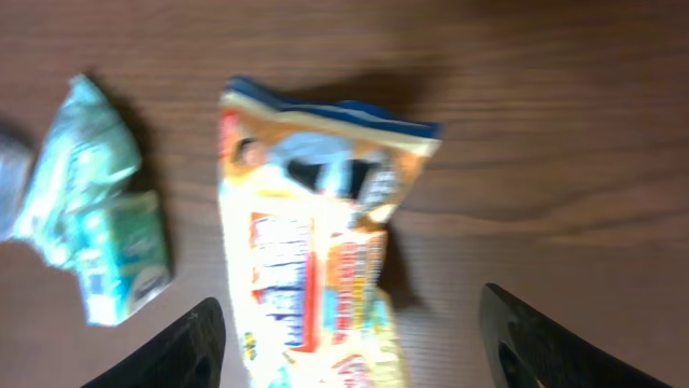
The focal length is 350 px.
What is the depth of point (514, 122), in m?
0.213
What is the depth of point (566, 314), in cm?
23.9
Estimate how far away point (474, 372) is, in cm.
25.8
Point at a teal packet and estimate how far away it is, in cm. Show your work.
Position in the image: (123, 271)
Opposite edges: (110, 200), (131, 315)
Size in the image = √((131 - 110)² + (315 - 200)²) = 117 px
Actual size ≈ 7.5 cm
Depth = focal length × actual size / size in the image = 350 × 7.5 / 117 = 22.4 cm
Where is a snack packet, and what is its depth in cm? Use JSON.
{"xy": [321, 161], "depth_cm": 17.2}
